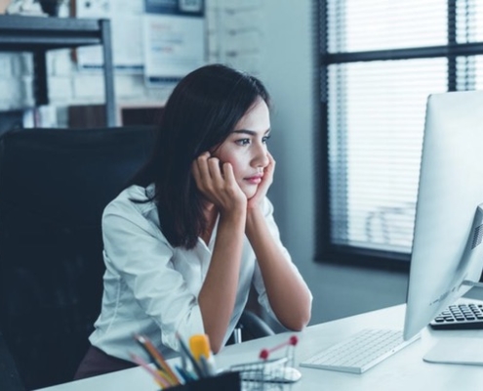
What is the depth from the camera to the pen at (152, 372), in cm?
103.1
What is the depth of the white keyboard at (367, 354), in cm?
149.1
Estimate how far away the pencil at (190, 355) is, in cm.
102.3
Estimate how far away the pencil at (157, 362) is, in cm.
102.9
